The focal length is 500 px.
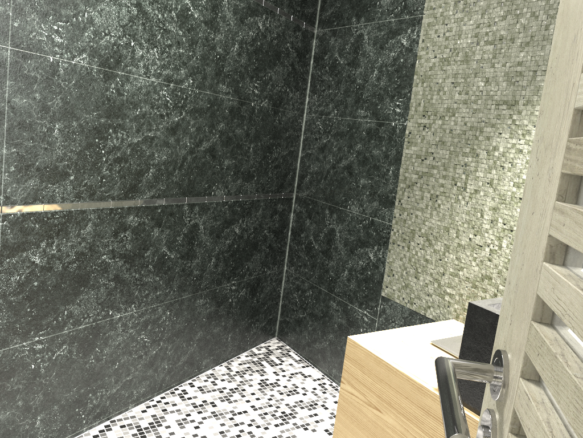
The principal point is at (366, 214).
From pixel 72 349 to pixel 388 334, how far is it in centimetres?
136

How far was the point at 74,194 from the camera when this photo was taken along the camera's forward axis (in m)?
2.01

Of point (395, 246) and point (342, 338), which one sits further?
point (342, 338)

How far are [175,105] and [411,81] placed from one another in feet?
3.94

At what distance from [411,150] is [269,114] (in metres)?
1.00

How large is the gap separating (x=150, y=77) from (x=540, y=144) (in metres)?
2.07

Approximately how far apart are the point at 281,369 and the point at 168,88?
1.83 meters

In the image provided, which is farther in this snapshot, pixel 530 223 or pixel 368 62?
pixel 368 62

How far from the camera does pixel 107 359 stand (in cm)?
231

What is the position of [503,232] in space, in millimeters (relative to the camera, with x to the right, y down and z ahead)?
(602, 75, 2179)

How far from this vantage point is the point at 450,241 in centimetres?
241

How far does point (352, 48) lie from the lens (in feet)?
10.0

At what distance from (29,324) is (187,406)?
0.96 m

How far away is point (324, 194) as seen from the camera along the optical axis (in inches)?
128

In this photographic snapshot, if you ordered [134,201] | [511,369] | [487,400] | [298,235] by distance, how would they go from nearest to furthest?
[511,369]
[487,400]
[134,201]
[298,235]

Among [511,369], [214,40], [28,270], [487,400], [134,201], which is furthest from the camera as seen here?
[214,40]

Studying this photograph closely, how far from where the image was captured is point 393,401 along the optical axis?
176cm

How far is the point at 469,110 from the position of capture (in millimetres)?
2338

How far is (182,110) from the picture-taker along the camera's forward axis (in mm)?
2439

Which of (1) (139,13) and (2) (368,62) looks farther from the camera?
(2) (368,62)

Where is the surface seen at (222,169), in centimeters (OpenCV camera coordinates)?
(-80, -26, 278)

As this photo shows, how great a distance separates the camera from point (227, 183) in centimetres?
285

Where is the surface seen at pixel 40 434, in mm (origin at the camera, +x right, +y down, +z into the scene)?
(-1360, 912, 2074)
